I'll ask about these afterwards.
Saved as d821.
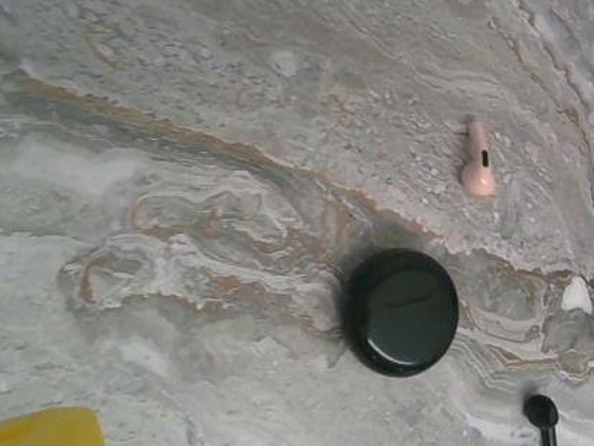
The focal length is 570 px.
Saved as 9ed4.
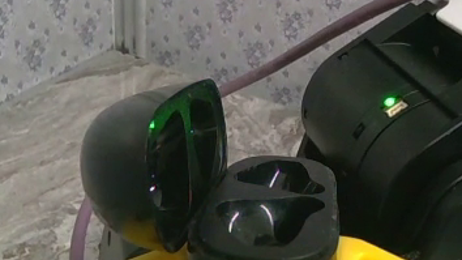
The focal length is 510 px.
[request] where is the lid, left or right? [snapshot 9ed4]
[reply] left
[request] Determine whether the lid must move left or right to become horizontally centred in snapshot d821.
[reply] left
